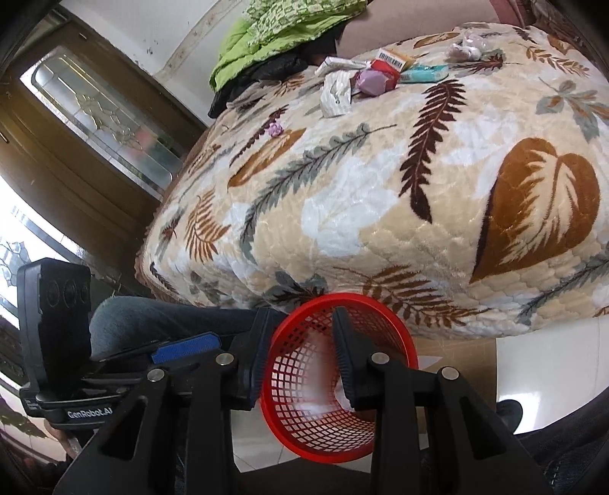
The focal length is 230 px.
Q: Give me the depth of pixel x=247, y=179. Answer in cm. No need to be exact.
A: 34 cm
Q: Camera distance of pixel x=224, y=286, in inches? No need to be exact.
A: 16 in
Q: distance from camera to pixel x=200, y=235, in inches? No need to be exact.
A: 15 in
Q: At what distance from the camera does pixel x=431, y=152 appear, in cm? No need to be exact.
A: 17 cm
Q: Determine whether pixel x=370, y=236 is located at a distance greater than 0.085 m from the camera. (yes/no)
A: yes
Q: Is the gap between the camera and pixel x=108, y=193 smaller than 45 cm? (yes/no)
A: no
